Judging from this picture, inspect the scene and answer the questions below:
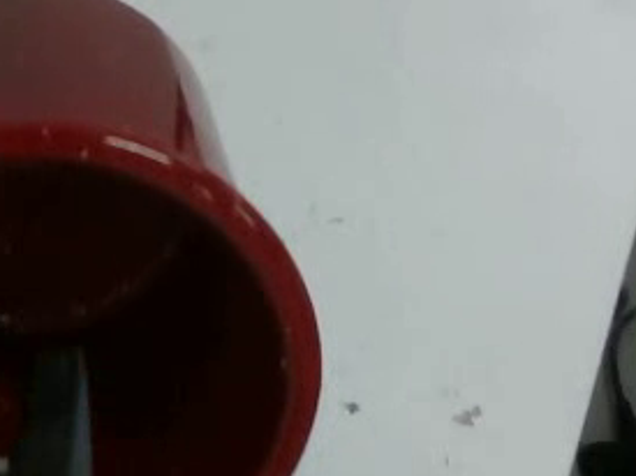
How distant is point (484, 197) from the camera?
598mm

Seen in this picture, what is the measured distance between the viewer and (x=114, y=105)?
0.215 m

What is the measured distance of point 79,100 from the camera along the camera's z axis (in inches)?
8.38

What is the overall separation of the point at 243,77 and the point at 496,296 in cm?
13.6

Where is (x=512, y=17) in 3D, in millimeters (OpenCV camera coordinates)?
(88, -101, 655)

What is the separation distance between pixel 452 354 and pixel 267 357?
0.316 meters

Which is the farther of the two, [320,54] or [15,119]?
[320,54]

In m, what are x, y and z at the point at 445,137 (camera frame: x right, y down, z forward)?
(0.054, -0.043, 0.606)

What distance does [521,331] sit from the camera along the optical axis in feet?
1.877

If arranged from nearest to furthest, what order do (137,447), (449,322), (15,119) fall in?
1. (15,119)
2. (137,447)
3. (449,322)

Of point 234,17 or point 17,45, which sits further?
point 234,17

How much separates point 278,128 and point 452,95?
87 millimetres

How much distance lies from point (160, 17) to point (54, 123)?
38.4 centimetres

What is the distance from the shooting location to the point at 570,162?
0.626 meters

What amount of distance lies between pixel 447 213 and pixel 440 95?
0.060m

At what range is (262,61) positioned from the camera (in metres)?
0.589

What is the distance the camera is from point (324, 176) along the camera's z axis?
1.876 feet

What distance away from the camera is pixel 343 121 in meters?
0.590

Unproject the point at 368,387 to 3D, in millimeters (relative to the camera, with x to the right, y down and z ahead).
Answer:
(19, 56, 534)

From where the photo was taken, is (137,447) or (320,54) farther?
(320,54)

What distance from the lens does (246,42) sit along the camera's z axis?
590 millimetres

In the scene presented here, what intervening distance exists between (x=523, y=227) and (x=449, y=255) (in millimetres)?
40

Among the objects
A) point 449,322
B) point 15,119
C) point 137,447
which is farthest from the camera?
point 449,322
